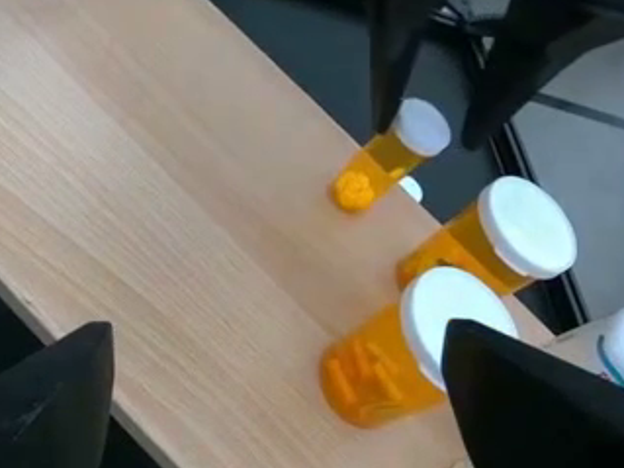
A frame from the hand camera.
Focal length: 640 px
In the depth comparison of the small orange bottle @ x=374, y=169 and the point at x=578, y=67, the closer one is the small orange bottle @ x=374, y=169.
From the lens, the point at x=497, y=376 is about 9.4 cm away.
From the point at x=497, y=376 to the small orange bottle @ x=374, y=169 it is 20.6 cm.
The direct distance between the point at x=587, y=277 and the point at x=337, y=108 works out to 182.5 cm.
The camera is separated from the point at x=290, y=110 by 33.5 cm.
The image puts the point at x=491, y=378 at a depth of 9.5 cm.
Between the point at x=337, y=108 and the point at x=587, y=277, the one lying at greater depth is the point at x=587, y=277.
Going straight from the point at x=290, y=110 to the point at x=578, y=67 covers 291.6 cm.
